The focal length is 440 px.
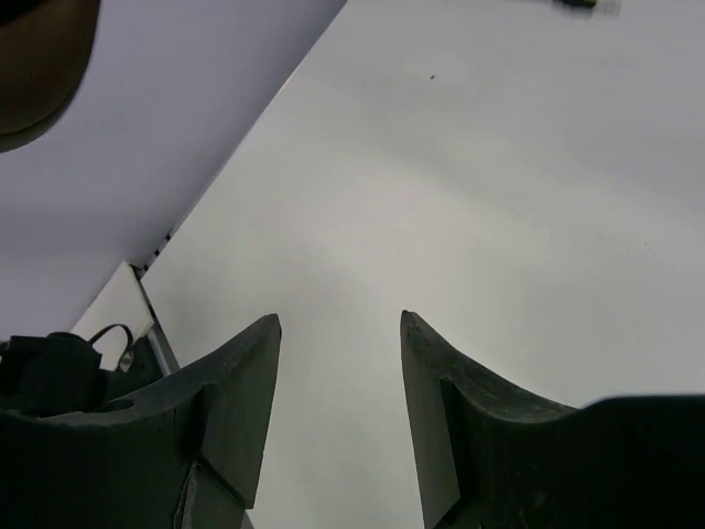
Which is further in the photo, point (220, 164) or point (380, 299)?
point (220, 164)

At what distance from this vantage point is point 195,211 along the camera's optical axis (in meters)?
0.62

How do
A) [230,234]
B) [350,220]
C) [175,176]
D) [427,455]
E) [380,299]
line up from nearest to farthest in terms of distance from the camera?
[427,455], [380,299], [350,220], [230,234], [175,176]

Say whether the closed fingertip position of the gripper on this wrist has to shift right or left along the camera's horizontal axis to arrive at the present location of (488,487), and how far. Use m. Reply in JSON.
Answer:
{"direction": "right", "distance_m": 0.023}

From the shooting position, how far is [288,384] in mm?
376

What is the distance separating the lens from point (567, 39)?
357 mm

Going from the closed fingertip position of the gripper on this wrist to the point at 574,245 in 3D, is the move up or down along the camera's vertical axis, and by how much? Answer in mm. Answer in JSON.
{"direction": "up", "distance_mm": 34}

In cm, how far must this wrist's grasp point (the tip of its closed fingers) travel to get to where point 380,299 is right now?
20.8

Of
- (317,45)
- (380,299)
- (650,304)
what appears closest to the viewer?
(650,304)

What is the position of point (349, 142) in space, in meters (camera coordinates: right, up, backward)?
(-0.005, 0.135, -0.471)

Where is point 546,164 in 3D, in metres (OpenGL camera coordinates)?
(0.141, 0.076, -0.318)

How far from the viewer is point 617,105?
0.31 metres

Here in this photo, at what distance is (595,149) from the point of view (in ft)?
0.99

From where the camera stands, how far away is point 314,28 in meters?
0.67

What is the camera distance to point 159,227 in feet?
2.29

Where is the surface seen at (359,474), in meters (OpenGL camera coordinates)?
(0.003, -0.144, -0.301)

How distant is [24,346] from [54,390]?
0.05 meters

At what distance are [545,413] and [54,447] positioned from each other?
0.06 meters

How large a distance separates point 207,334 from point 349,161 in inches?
9.51

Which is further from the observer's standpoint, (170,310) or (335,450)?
(170,310)

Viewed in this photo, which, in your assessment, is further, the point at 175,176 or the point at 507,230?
the point at 175,176

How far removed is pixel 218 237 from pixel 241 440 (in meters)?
0.48

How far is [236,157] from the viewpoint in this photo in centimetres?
61.3

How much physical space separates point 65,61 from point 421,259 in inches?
10.18

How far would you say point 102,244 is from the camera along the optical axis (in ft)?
2.18

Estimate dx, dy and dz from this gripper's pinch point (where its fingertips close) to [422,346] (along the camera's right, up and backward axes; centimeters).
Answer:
(2.2, -0.1, 3.9)

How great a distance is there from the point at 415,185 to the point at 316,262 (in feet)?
0.39
